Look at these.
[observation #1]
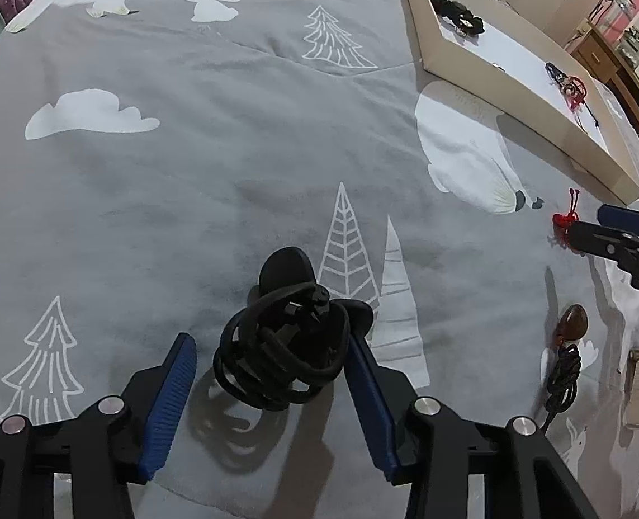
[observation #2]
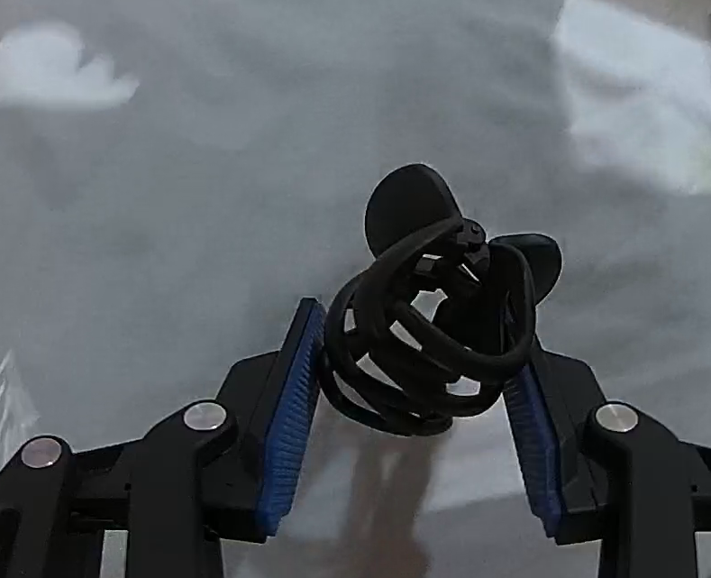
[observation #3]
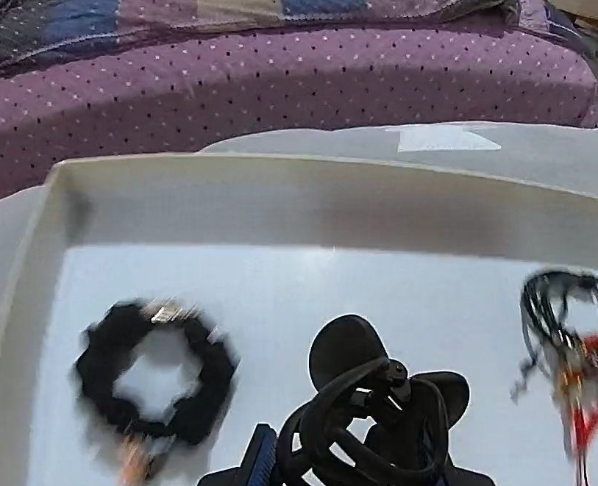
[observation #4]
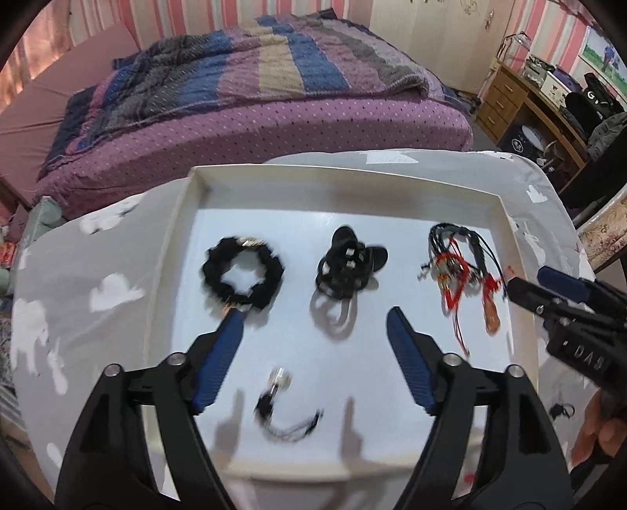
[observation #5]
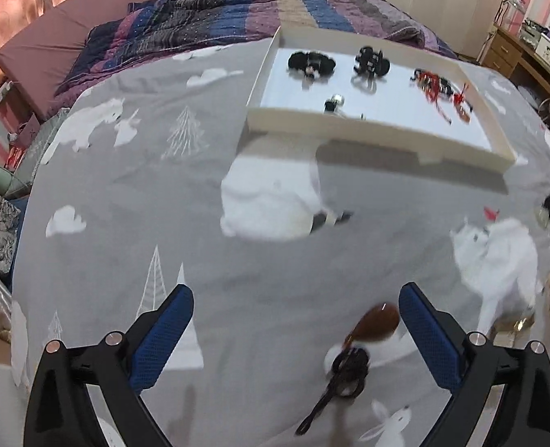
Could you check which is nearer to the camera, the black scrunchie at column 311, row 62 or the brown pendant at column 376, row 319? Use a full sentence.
Comparing the black scrunchie at column 311, row 62 with the brown pendant at column 376, row 319, the nearer to the camera is the brown pendant.
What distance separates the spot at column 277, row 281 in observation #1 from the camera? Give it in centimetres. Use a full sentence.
Seen from the camera, the spot at column 277, row 281 in observation #1 lies at a depth of 12 centimetres.
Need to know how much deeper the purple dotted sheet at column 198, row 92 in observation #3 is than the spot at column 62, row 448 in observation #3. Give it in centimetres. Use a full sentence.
The depth offset of the purple dotted sheet at column 198, row 92 in observation #3 relative to the spot at column 62, row 448 in observation #3 is 63 centimetres.
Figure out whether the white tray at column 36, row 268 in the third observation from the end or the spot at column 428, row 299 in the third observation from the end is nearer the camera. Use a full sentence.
In the comparison between the spot at column 428, row 299 in the third observation from the end and the white tray at column 36, row 268 in the third observation from the end, the closer to the camera is the white tray at column 36, row 268 in the third observation from the end.
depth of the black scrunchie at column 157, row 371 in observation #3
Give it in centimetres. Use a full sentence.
Looking through the camera, the black scrunchie at column 157, row 371 in observation #3 is about 17 centimetres away.
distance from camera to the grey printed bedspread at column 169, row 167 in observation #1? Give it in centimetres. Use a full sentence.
The grey printed bedspread at column 169, row 167 in observation #1 sits 14 centimetres from the camera.
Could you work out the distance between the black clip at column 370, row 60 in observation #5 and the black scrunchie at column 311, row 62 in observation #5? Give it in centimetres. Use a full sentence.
The estimated distance from the black scrunchie at column 311, row 62 in observation #5 to the black clip at column 370, row 60 in observation #5 is 8 centimetres.
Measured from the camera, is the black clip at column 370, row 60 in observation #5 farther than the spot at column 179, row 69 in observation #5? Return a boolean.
False
